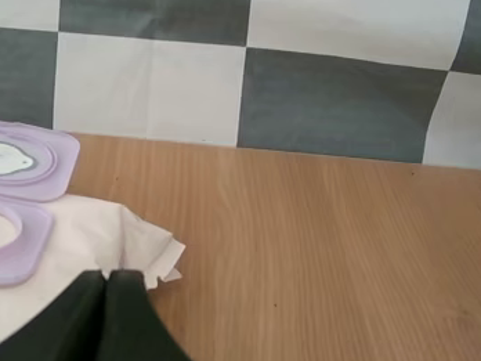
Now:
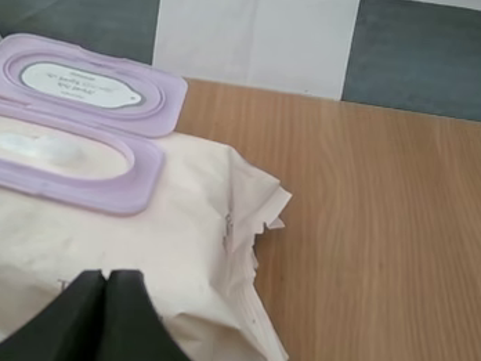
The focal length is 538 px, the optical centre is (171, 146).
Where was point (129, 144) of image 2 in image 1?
[17, 211]
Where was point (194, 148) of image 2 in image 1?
[84, 209]
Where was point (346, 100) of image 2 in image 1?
[241, 146]
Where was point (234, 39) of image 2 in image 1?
[131, 94]
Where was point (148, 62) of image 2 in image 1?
[45, 123]
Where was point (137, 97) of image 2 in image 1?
[29, 161]
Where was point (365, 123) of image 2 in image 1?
[259, 167]
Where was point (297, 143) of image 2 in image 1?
[196, 191]
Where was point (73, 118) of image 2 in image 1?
out of view
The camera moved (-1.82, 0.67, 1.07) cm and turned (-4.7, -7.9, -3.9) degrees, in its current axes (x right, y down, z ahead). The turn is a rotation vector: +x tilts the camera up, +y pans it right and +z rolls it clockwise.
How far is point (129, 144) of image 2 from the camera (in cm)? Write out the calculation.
Match in image 1: (17, 211)
Lens distortion: small
Without the rotation = (17, 211) rotated by (4.7, 7.9, 3.9) degrees = (93, 158)
Parallax in x = 93 - 129 = -36 px
Pixels from centre = 93 - 171 = -78 px
Depth = (focal length * move right - pixels from centre * move ahead) / parallax = (538 * (-1.82) - (-78) * 1.07) / (-36) = (-979.16 - (-83.46)) / (-36) = -895.7 / (-36) = 24.9 cm
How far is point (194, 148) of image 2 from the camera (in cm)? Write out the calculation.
Match in image 1: (84, 209)
Lens distortion: small
Without the rotation = (84, 209) rotated by (4.7, 7.9, 3.9) degrees = (157, 161)
Parallax in x = 157 - 194 = -37 px
Pixels from centre = 157 - 171 = -14 px
Depth = (focal length * move right - pixels from centre * move ahead) / parallax = (538 * (-1.82) - (-14) * 1.07) / (-37) = (-979.16 - (-14.98)) / (-37) = -964.18 / (-37) = 26.1 cm
